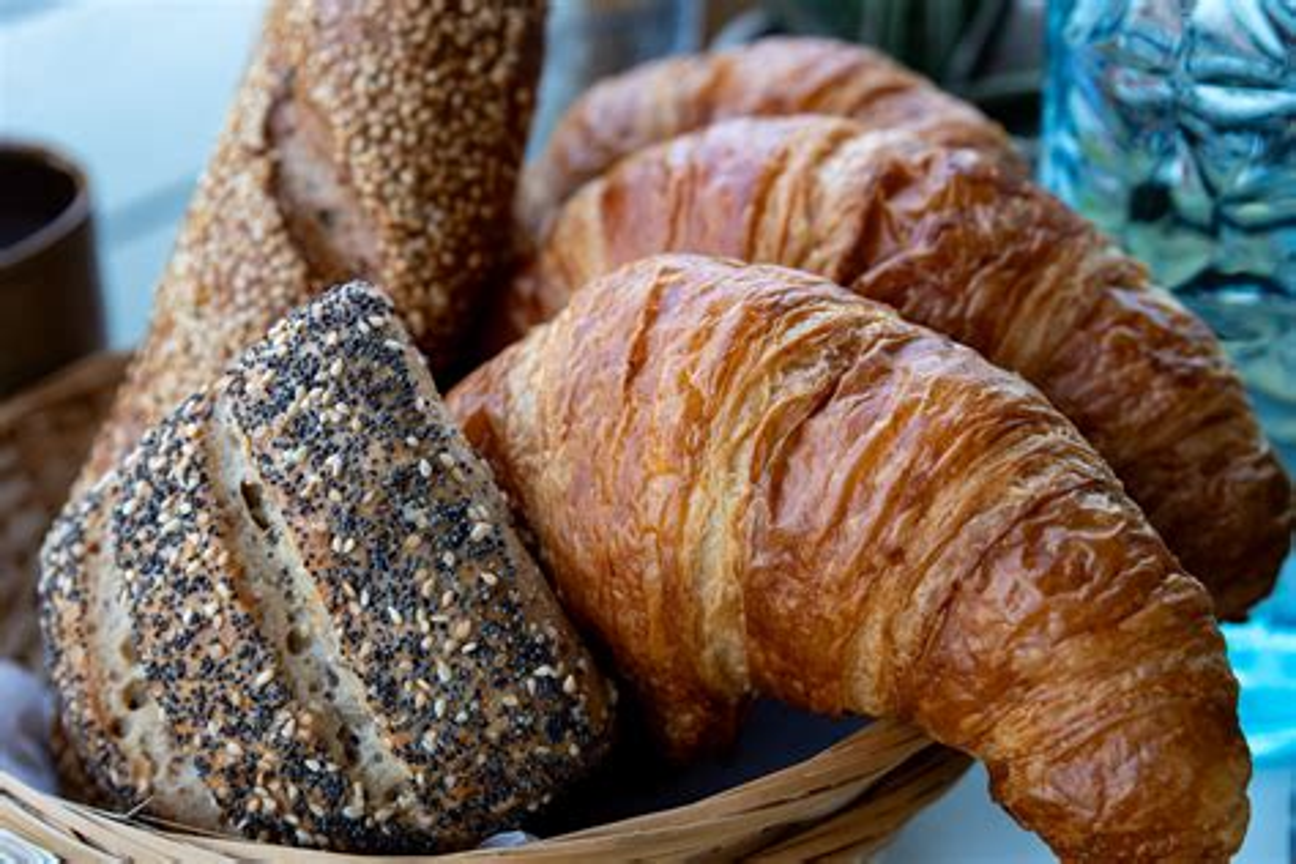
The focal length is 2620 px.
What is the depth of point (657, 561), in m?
0.443
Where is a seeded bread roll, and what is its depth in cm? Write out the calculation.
Location: (315, 608)
Edge pixels: (146, 438), (518, 816)
Size in pixels = √((518 - 146)² + (816 - 438)²) = 530 px
Physical size ≈ 9.1 cm
Depth = focal length × physical size / size in pixels = 2620 × 9.1 / 530 = 45.0 cm
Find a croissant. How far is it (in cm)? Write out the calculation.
Location: (961, 293)
Edge pixels: (643, 151), (1283, 474)
Size in pixels = √((1283 - 643)² + (474 - 151)²) = 717 px
Physical size ≈ 13.3 cm
Depth = focal length × physical size / size in pixels = 2620 × 13.3 / 717 = 48.6 cm
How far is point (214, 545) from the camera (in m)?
0.453
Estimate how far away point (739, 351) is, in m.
0.438
